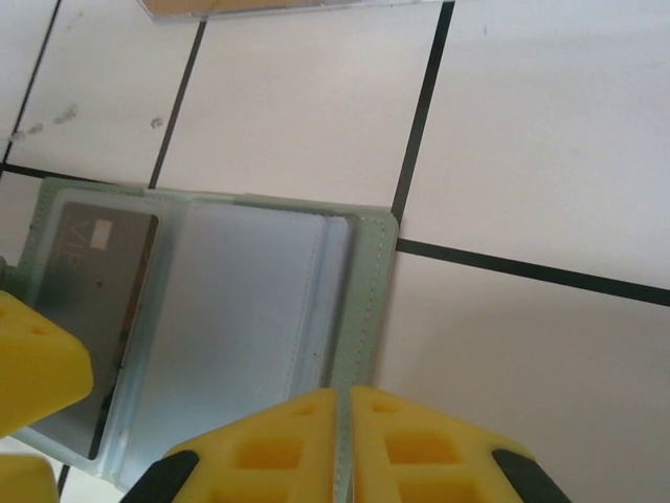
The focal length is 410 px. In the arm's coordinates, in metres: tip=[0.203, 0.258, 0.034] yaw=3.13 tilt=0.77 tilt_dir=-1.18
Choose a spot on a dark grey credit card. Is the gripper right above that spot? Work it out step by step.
Dark grey credit card: pixel (99, 304)
Spot straight below the gripper: (376, 397)
Error right in the image: about -0.100 m
Error up in the image: about 0.031 m
Image right, in the arm's axes = (cos(yaw), sin(yaw)) = (cos(3.13), sin(3.13)) = (-1.000, 0.012)
Image up, in the arm's axes = (-sin(yaw), cos(yaw)) = (-0.012, -1.000)
Move = error right * image right + error up * image up = -0.100 * (-1.000, 0.012) + 0.031 * (-0.012, -1.000) = (0.100, -0.032) m
Target = tip + move = (0.203, 0.258) + (0.100, -0.032) = (0.303, 0.226) m
Distance to move = sqrt(0.100^2 + (-0.032)^2) = 0.105 m
Lined up (within 0.02 m)? 0.105 >= 0.02, so no
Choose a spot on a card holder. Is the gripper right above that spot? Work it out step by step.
Card holder: pixel (361, 304)
Spot straight below the gripper: (376, 397)
Error right in the image: about -0.003 m
Error up in the image: about 0.026 m
Image right, in the arm's axes = (cos(yaw), sin(yaw)) = (cos(3.13), sin(3.13)) = (-1.000, 0.012)
Image up, in the arm's axes = (-sin(yaw), cos(yaw)) = (-0.012, -1.000)
Move = error right * image right + error up * image up = -0.003 * (-1.000, 0.012) + 0.026 * (-0.012, -1.000) = (0.003, -0.026) m
Target = tip + move = (0.203, 0.258) + (0.003, -0.026) = (0.206, 0.232) m
Distance to move = sqrt(0.003^2 + (-0.026)^2) = 0.026 m
Lined up (within 0.02 m)? 0.026 >= 0.02, so no
